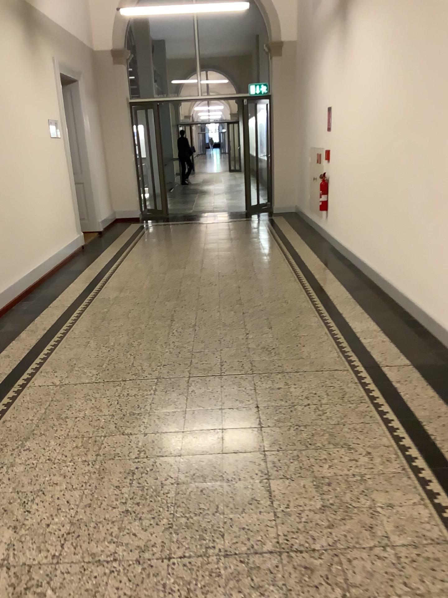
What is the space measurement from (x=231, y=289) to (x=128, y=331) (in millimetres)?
1289

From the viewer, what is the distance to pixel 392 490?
6.72ft

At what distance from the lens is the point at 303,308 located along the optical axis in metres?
4.27

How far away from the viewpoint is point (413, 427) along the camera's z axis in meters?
2.46

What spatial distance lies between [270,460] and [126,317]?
7.50ft

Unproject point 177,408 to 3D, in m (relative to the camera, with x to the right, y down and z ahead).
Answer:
(-0.26, 0.62, 2.76)

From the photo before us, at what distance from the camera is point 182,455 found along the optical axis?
7.72ft

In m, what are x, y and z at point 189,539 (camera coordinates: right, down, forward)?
(-0.13, 0.90, 1.86)

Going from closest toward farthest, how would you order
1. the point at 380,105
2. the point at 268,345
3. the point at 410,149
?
the point at 268,345 < the point at 410,149 < the point at 380,105

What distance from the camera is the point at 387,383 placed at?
2916 millimetres

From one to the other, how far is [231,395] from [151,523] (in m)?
1.05

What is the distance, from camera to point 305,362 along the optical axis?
327cm

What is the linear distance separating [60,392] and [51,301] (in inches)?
77.7

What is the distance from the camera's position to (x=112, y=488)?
84.7 inches

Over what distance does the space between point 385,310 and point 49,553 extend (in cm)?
310

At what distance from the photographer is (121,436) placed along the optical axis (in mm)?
2523

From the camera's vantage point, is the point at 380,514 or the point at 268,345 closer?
the point at 380,514

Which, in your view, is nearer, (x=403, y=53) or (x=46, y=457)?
(x=46, y=457)

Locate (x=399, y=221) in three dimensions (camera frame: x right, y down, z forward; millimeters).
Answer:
(1462, -632, 4184)

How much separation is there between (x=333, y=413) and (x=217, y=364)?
0.92 meters

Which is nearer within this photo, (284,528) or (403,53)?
(284,528)

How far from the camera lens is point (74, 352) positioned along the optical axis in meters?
3.58

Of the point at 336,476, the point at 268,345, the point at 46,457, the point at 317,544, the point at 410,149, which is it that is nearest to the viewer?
the point at 317,544
